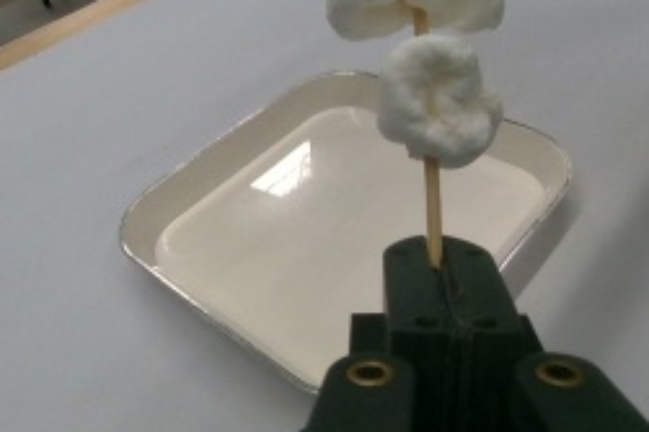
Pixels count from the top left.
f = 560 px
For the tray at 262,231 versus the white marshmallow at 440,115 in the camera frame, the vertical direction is down.
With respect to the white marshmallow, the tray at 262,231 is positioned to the left in the frame.
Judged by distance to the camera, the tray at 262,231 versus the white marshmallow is farther.
